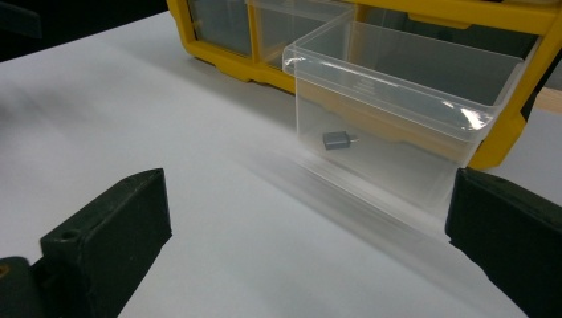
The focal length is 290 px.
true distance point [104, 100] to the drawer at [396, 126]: 333 mm.
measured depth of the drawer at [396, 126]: 167 mm.
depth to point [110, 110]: 324 mm.
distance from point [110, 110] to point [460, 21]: 340 mm.
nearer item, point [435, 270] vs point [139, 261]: Point [139, 261].
